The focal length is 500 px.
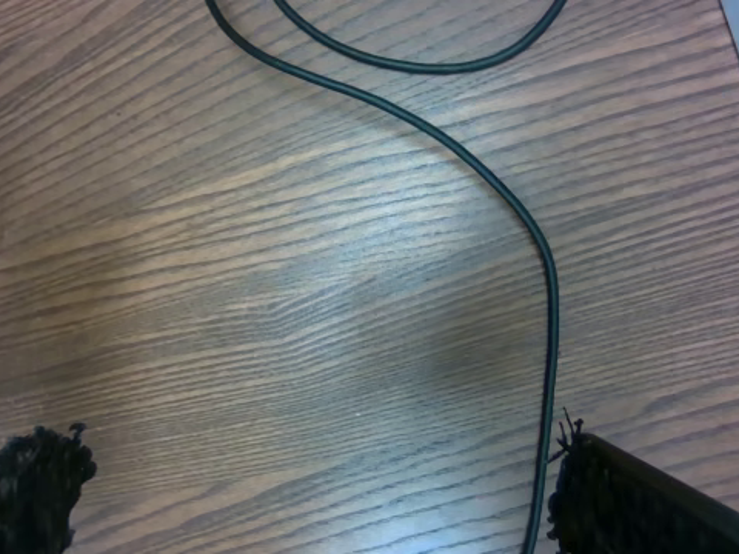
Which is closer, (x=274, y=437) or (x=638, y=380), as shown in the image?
(x=638, y=380)

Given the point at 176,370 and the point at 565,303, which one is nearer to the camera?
the point at 565,303

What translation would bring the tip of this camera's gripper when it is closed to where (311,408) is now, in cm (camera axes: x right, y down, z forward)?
(-2.2, 3.7, 17.3)

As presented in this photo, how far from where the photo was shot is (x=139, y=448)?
11.10 inches

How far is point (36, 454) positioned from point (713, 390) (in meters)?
0.272

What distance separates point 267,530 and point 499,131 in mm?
246

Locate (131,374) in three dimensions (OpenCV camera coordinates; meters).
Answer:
(-0.139, 0.057, 0.280)

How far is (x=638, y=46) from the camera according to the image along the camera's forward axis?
0.783ft

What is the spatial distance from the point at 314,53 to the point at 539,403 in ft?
0.690

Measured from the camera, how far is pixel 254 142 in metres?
0.262

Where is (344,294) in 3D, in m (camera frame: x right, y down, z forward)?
(-0.014, 0.009, 0.262)

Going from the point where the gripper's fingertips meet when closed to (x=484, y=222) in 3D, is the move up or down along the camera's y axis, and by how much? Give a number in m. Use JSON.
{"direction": "up", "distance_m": 0.061}

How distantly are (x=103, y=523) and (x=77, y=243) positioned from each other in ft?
0.558

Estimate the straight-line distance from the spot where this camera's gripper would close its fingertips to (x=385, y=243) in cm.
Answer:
17.2

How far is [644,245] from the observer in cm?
24.4

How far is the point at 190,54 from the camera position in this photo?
0.864ft

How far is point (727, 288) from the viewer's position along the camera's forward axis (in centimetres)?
24.1

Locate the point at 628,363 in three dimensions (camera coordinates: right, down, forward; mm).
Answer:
(122, 41, 248)

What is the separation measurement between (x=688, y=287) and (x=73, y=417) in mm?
338

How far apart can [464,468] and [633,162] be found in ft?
0.555

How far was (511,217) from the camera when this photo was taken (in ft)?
0.820

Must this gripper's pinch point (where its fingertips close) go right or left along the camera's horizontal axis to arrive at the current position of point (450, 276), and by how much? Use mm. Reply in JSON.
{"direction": "right", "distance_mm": 49}

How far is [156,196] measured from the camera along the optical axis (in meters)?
0.271

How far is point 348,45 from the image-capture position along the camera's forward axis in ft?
0.832
